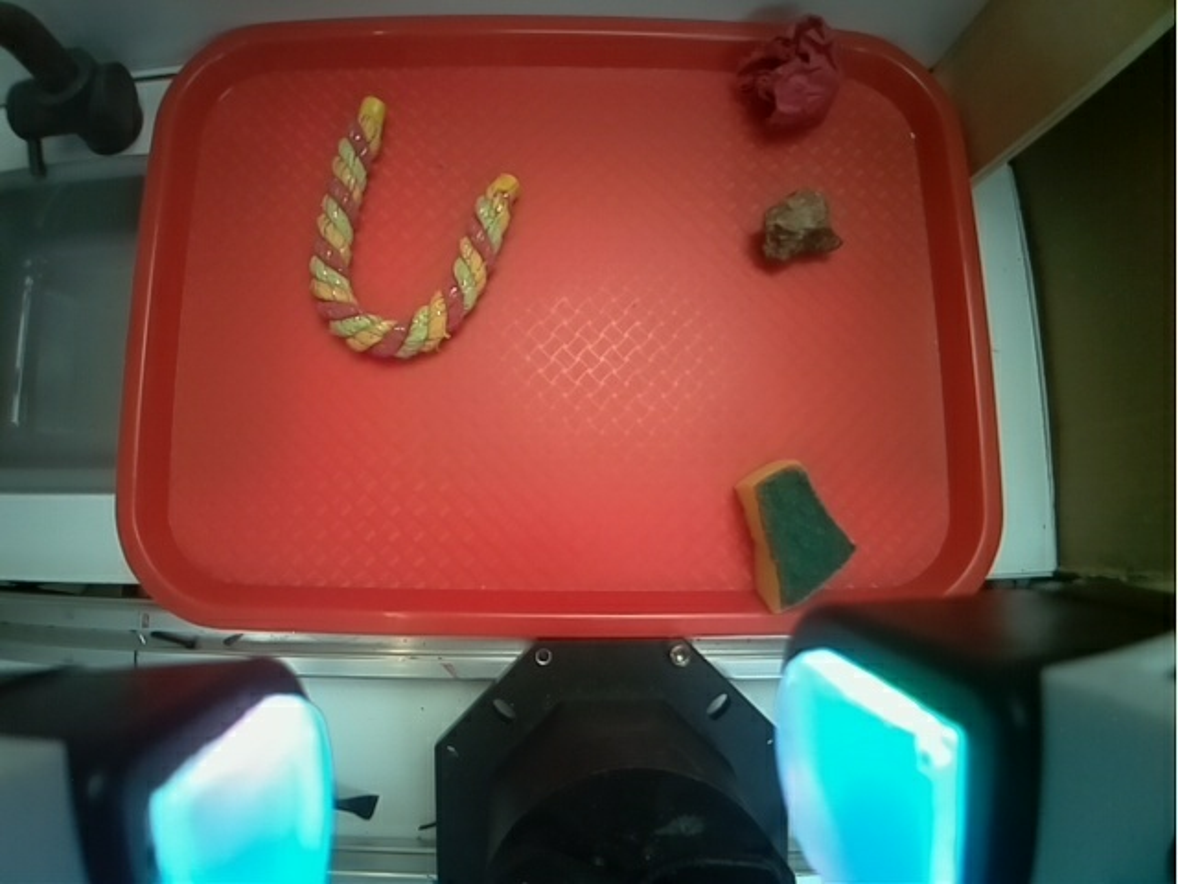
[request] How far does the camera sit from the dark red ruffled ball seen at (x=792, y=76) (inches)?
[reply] I'd estimate 11.2 in.
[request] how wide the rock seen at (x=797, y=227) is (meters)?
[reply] 0.032 m or so.
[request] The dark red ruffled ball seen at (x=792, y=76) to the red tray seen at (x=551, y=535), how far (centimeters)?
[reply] I get 25.1 cm.
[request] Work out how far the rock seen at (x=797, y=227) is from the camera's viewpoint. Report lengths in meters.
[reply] It's 0.280 m away.
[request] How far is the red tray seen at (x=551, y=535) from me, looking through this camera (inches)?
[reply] The red tray seen at (x=551, y=535) sits about 11.2 in away.
